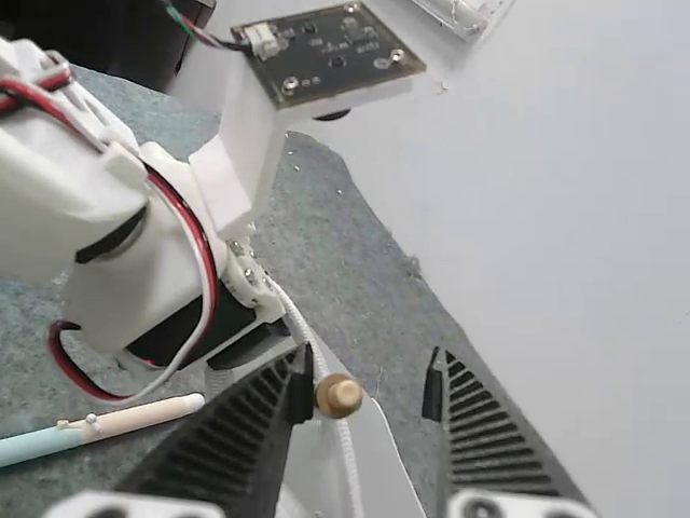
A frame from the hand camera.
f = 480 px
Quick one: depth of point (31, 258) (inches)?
About 4.5 inches
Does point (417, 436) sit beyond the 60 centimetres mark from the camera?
No
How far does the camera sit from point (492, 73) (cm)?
About 54.6 centimetres
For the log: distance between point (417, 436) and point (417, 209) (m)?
About 0.292 metres
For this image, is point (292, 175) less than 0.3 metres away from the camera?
No
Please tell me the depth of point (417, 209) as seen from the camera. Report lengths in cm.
About 59.9 centimetres
